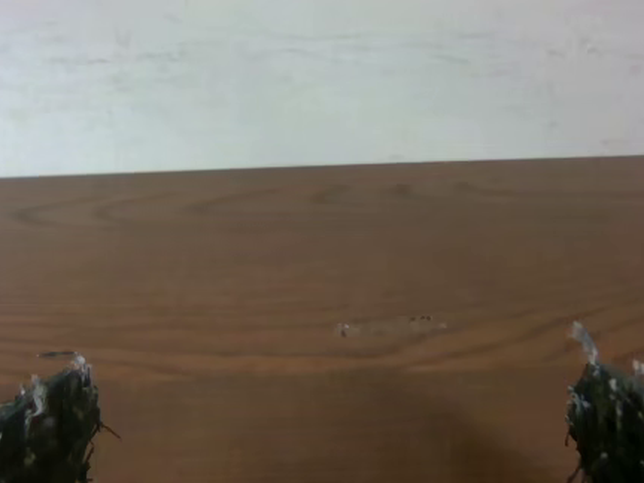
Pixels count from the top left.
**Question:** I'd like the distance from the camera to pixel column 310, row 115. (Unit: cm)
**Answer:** Around 58.6cm.

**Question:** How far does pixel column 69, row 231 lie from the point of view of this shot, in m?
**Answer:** About 0.493m.

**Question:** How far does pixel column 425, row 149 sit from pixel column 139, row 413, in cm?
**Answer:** Best guess: 45.6cm.

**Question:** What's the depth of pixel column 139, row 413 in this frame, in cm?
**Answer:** The camera is 29.9cm from pixel column 139, row 413.

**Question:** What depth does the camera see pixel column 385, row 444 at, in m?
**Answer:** Roughly 0.276m from the viewpoint.

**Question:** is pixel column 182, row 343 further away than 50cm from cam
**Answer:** no

